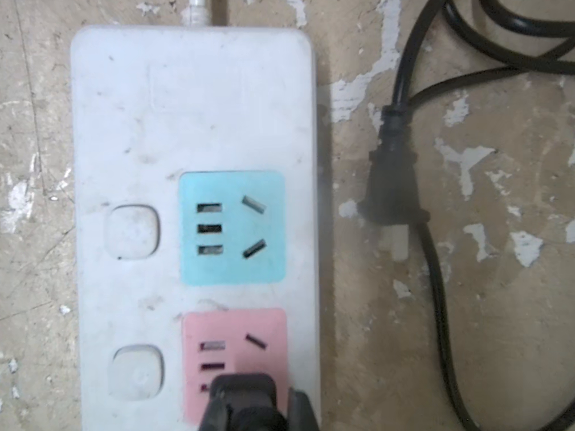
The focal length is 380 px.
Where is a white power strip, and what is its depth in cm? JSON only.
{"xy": [190, 103], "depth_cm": 12.0}
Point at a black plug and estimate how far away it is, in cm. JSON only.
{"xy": [392, 200], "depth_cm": 13.5}
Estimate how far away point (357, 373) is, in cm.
16.0
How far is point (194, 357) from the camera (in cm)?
12.1
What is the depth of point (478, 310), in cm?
16.5
